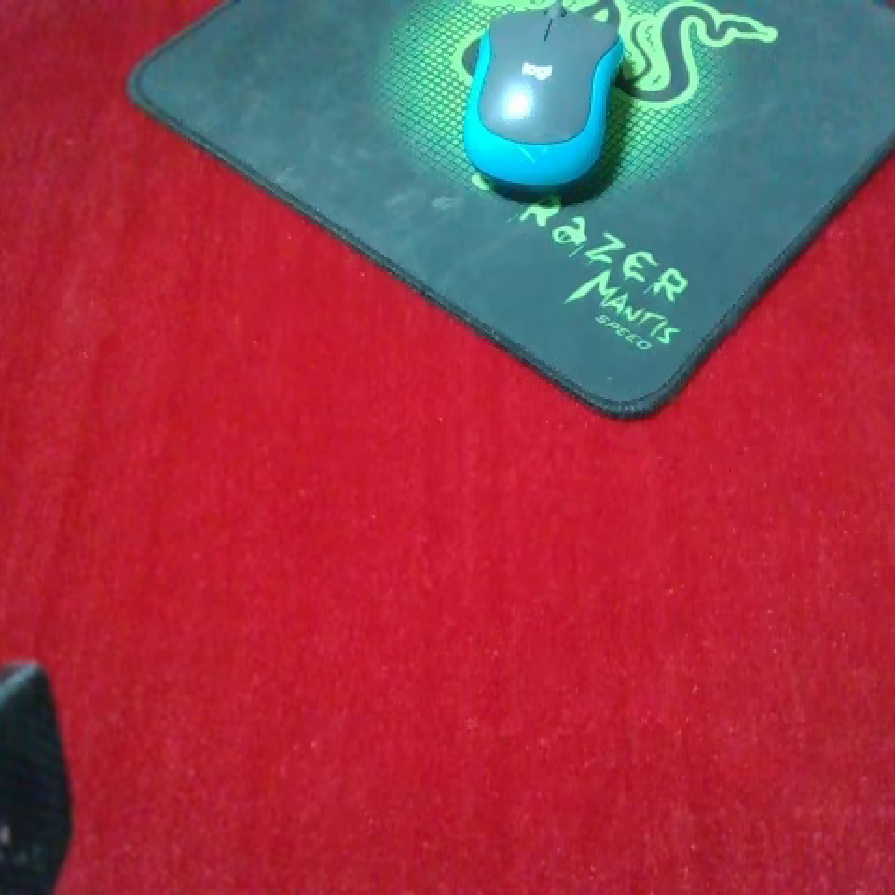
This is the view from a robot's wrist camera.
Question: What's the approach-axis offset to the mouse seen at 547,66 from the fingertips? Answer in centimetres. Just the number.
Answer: 35.0

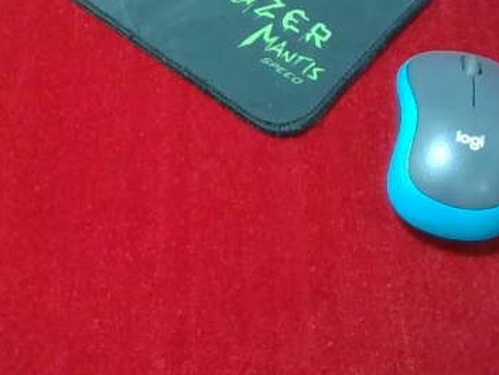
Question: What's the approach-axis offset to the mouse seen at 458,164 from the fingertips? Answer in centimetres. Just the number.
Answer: 21.7

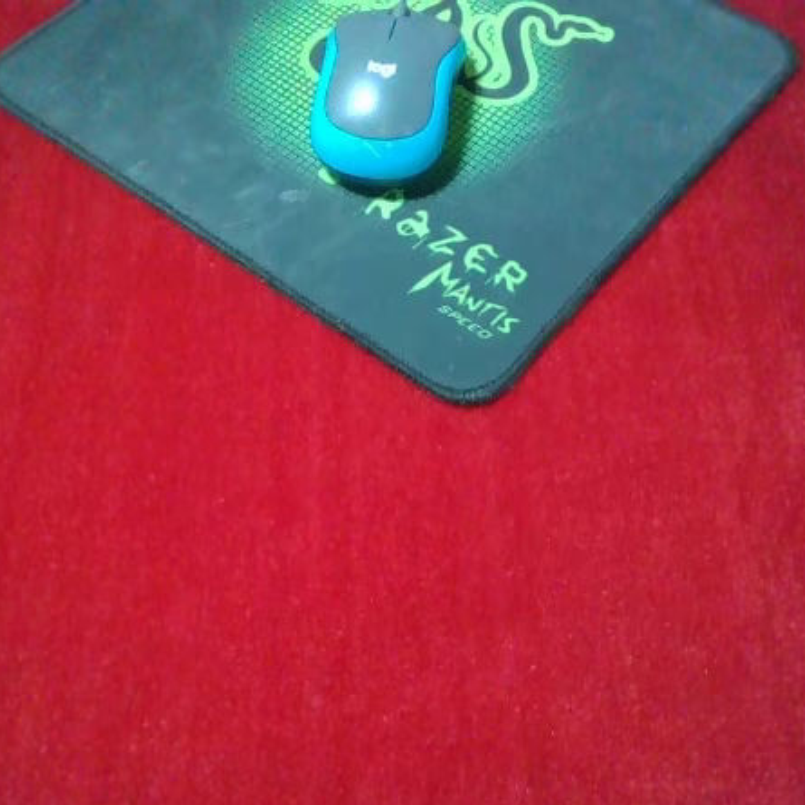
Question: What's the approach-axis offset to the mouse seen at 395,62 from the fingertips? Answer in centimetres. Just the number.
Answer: 35.1

